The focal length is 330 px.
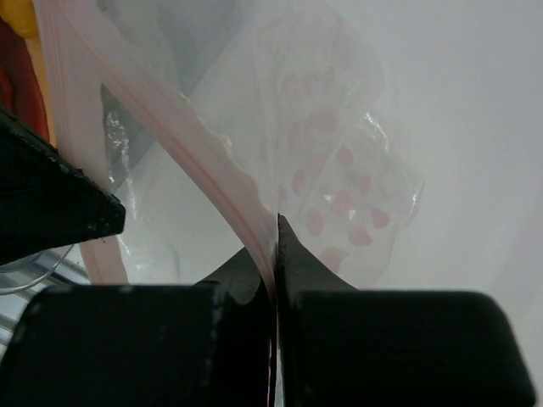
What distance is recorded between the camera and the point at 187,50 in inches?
13.01

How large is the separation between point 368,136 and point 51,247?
13.95 inches

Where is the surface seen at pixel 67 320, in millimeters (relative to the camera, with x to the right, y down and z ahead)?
(-24, 15, 40)

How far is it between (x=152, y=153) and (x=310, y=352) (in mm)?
325

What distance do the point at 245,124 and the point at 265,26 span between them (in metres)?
0.105

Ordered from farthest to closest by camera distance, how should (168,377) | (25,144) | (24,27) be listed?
1. (24,27)
2. (25,144)
3. (168,377)

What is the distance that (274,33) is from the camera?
1.171 ft

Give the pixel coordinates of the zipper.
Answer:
(170,114)

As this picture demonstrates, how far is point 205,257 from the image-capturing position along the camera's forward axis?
34.6cm

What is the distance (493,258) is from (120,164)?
47.2cm

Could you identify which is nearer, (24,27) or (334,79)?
(24,27)

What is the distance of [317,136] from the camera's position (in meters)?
0.383

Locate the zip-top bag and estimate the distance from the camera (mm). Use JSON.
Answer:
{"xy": [339, 170], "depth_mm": 393}

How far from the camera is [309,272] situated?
0.092 meters

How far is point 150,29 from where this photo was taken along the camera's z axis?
31.9 cm

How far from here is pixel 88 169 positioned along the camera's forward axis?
0.139 metres

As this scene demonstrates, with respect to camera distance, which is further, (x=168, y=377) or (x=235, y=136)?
(x=235, y=136)

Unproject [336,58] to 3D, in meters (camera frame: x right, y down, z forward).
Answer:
(0.077, -0.163, 0.385)

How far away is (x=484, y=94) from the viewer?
1.389 feet
